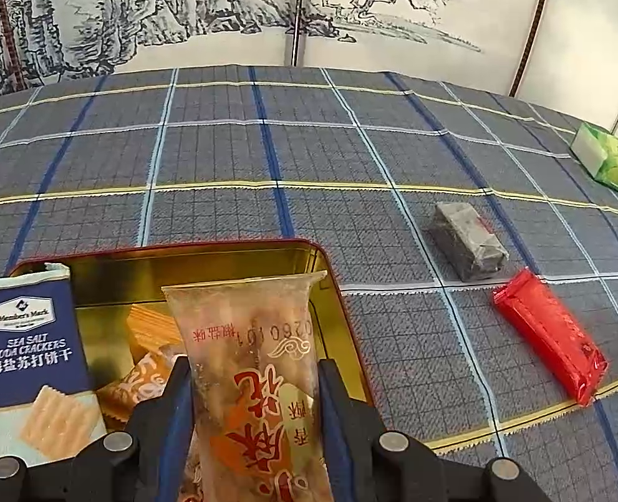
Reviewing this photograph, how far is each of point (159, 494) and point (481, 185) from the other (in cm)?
38.7

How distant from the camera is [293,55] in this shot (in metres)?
0.623

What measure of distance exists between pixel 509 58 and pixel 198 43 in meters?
0.627

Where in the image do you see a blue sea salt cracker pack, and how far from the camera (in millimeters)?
[29, 366], 122 millimeters

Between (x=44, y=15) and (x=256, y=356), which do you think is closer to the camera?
(x=256, y=356)

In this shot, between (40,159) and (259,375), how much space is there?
34.7 centimetres

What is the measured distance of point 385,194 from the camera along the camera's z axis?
1.073ft

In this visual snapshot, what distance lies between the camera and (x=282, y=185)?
313 millimetres

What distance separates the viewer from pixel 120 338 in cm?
19.8

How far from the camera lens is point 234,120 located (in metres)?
0.379

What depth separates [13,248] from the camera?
0.747 feet

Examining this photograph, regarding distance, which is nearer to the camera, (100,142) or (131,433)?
(131,433)

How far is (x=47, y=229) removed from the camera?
246 millimetres

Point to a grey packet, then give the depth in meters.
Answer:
(469, 241), 0.262 meters

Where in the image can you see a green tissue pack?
[612,157]

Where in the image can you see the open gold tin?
(322,285)

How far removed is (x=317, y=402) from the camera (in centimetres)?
10.1

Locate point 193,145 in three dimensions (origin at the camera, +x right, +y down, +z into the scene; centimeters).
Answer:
(-10.7, -10.0, 34.0)

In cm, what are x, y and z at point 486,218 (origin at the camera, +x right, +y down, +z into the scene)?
(16.5, -3.1, 32.9)

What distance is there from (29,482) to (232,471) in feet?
0.183

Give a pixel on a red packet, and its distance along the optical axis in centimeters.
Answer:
(550, 335), 23.3 centimeters

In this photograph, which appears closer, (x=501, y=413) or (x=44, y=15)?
(x=501, y=413)
